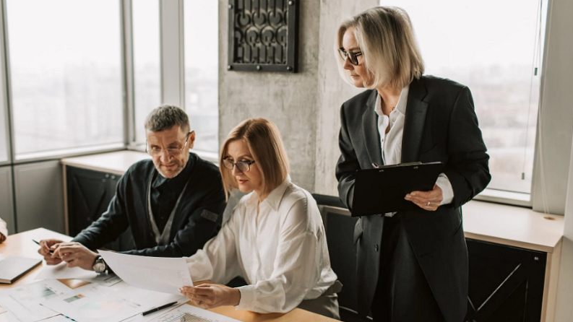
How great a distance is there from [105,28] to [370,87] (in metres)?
3.34

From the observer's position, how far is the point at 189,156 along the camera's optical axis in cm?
223

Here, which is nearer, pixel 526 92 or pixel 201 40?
pixel 526 92

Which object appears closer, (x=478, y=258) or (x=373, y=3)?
(x=478, y=258)

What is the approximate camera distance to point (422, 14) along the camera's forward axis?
9.16ft

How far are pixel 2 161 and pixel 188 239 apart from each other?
237 cm

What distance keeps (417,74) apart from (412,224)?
0.51 metres

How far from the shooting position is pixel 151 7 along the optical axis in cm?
414

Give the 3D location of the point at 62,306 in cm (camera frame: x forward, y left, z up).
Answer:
(154, 71, -46)

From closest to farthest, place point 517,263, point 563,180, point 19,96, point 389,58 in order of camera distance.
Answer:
point 389,58 → point 517,263 → point 563,180 → point 19,96

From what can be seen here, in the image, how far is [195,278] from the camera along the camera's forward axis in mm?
1804

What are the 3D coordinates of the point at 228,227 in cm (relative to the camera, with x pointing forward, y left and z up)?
(196, 23, -27)

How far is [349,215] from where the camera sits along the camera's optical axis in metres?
2.49

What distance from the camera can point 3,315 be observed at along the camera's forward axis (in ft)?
4.85

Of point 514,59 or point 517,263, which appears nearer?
point 517,263

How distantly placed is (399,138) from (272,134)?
1.59ft

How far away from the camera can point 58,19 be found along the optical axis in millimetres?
3917

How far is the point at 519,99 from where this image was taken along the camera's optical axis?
2595 mm

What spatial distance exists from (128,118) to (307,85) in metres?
2.22

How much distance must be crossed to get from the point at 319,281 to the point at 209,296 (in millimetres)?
557

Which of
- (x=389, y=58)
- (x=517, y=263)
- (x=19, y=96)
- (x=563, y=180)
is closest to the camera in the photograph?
(x=389, y=58)

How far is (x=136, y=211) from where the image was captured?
7.50 feet

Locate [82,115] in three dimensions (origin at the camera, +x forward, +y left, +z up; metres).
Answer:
(4.22, 1.78, 0.39)
